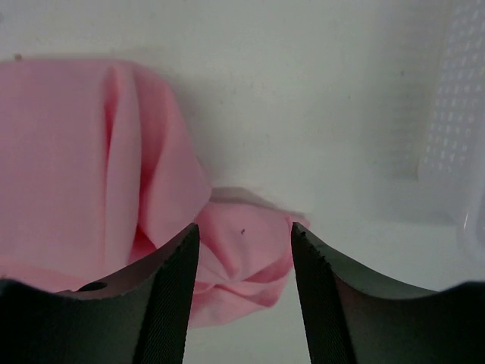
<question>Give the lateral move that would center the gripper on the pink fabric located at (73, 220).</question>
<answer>Best guess: 6.1 inches left.</answer>
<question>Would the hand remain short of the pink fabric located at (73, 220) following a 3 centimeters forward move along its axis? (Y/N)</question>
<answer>Y</answer>
